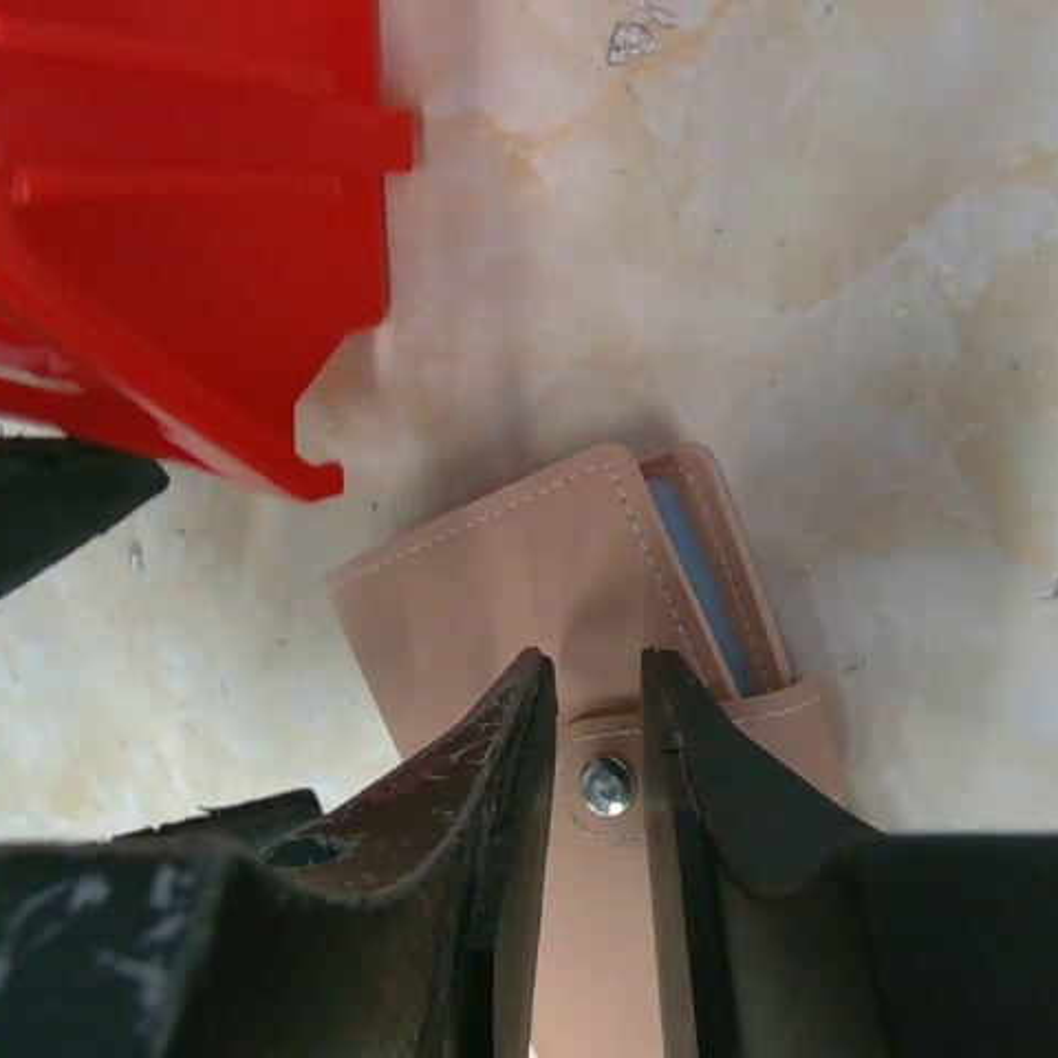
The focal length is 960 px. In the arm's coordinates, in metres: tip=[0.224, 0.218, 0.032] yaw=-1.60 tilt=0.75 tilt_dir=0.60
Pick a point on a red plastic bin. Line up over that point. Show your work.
Red plastic bin: at (122, 155)
Where the gripper would land: (617, 654)
Gap right in the image ~ -0.046 m
Gap up in the image ~ 0.073 m
Image right, in the arm's axes = (cos(yaw), sin(yaw)) = (cos(-1.60), sin(-1.60)) = (-0.029, -1.000)
Image up, in the arm's axes = (-sin(yaw), cos(yaw)) = (1.000, -0.029)
Move = gap right * image right + gap up * image up = -0.046 * (-0.029, -1.000) + 0.073 * (1.000, -0.029) = (0.074, 0.044) m
Target = tip + move = (0.224, 0.218) + (0.074, 0.044) = (0.298, 0.262) m
Distance to move = sqrt(0.074**2 + 0.044**2) = 0.086 m
Lined up already (within 0.02 m)? 0.086 >= 0.02, so no
